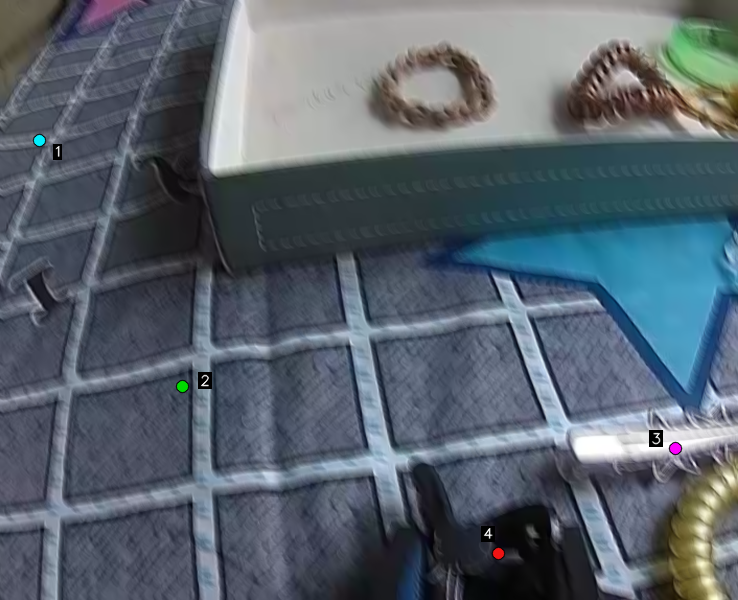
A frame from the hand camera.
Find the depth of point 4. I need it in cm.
About 11.1 cm from the camera.
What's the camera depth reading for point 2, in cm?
About 16.4 cm from the camera.
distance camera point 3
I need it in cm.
The camera is 13.3 cm from point 3.
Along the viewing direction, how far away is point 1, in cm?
Around 27.7 cm.
